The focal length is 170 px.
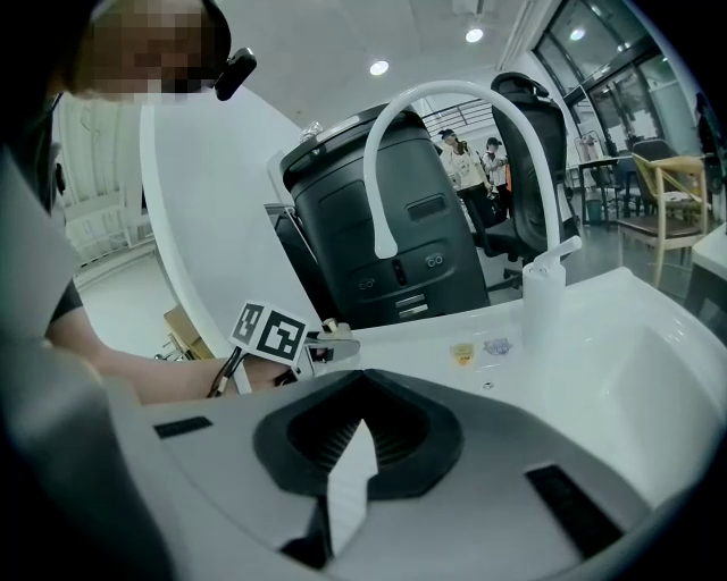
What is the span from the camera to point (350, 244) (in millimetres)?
533

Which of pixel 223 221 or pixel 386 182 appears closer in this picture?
pixel 223 221

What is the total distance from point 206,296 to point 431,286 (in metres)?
0.575

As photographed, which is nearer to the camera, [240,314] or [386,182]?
[240,314]

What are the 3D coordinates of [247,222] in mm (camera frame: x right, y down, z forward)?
(-272, -149, 343)

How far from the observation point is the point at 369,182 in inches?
7.33

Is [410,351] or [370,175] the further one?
[410,351]

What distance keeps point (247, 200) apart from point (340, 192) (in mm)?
264

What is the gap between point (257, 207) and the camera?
374 mm

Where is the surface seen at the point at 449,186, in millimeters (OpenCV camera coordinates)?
(264, -309, 453)

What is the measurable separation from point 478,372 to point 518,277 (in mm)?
1050

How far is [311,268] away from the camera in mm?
917

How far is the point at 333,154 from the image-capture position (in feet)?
1.454

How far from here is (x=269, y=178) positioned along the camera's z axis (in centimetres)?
152.2

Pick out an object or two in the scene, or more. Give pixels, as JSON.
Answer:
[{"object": "white arched faucet", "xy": [457, 87]}]

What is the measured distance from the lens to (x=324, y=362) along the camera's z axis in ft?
0.824

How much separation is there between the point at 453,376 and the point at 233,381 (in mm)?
301

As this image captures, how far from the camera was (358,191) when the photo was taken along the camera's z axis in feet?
1.543
